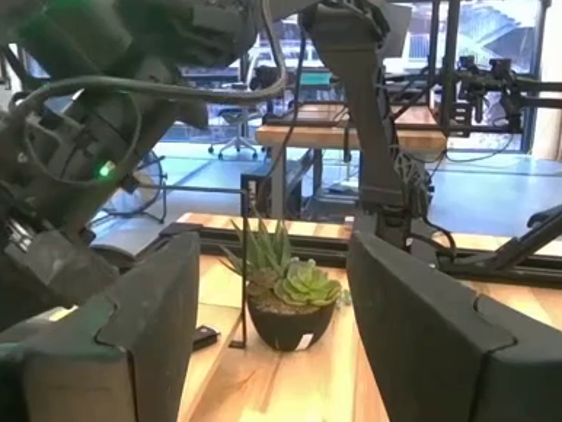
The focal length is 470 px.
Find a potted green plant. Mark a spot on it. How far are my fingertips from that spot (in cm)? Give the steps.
Where the fingertips would meet: at (282, 253), depth ≈ 11.0 cm
Potted green plant: at (291, 291), depth ≈ 50.8 cm
Forward = object depth - fingertip depth = 50.8 - 11.0 = 39.8 cm
Right of the fingertips ≈ 4.7 cm
Down from the fingertips ≈ 11.1 cm
Distance = √(forward² + right² + down²) = √(39.8² + 4.7² + 11.1²) = 41.6 cm
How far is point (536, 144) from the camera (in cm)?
426.8
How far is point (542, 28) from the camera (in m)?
3.705
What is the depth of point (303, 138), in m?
1.976
